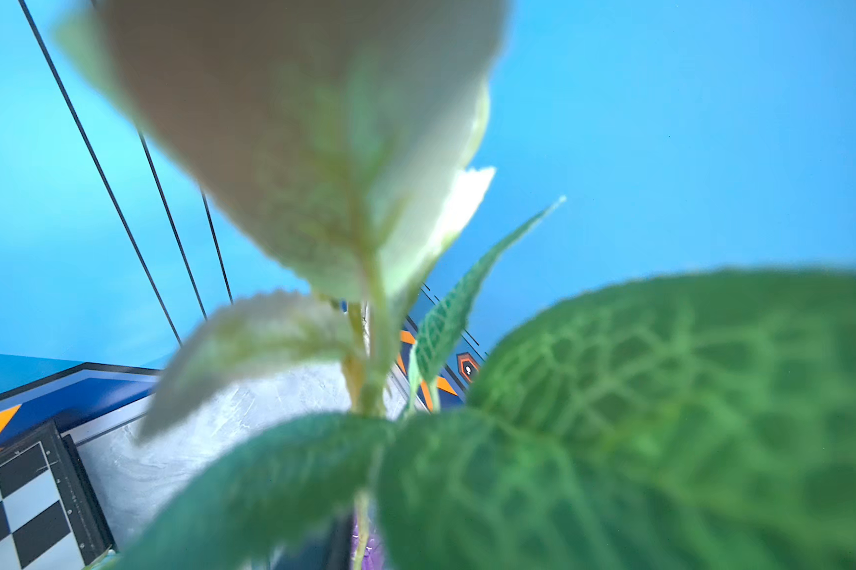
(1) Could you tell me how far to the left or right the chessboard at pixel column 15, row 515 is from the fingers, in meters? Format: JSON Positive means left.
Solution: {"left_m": 0.349}
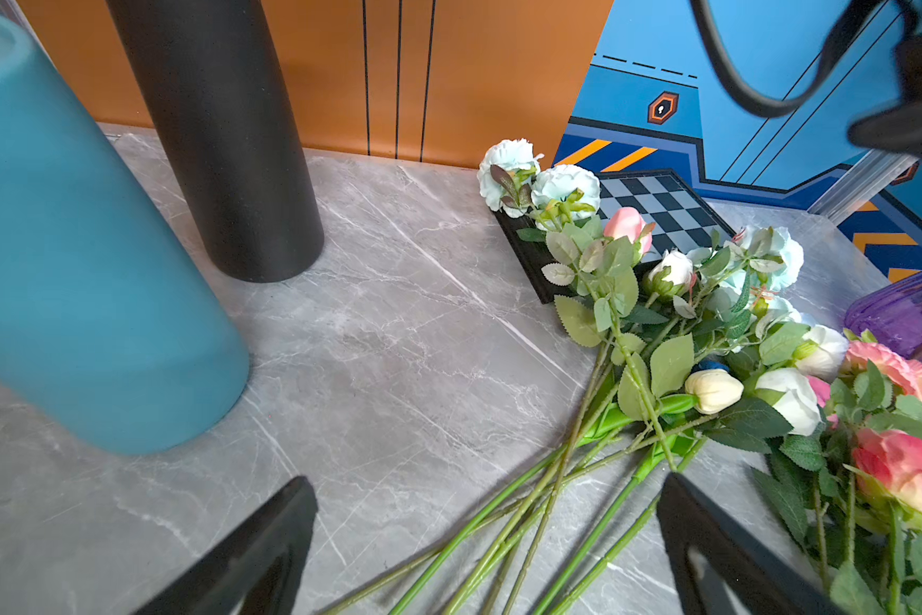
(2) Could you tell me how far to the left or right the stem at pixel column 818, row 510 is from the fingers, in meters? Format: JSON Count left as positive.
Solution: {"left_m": -0.279}
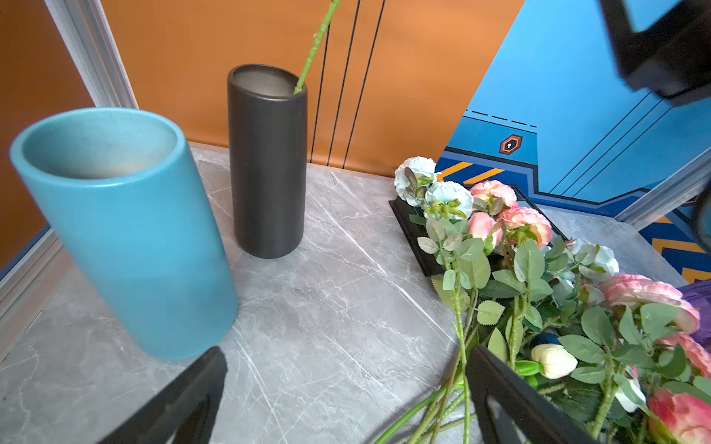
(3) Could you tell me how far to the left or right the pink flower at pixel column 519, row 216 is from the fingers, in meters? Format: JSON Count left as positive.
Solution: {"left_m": -0.271}
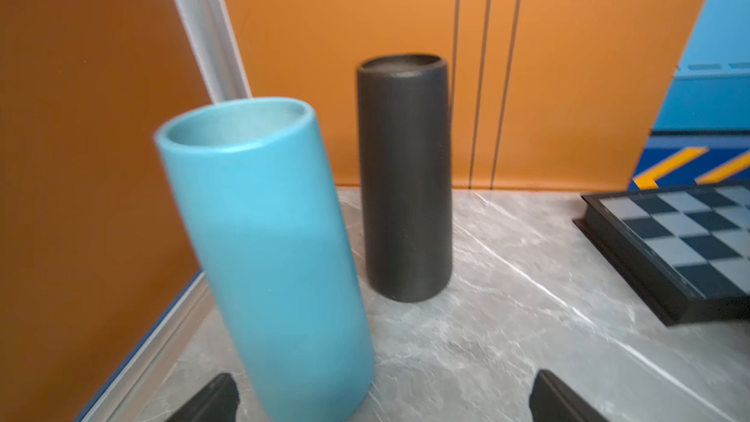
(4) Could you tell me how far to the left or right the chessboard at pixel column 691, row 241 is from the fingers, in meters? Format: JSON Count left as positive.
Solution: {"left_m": -0.310}
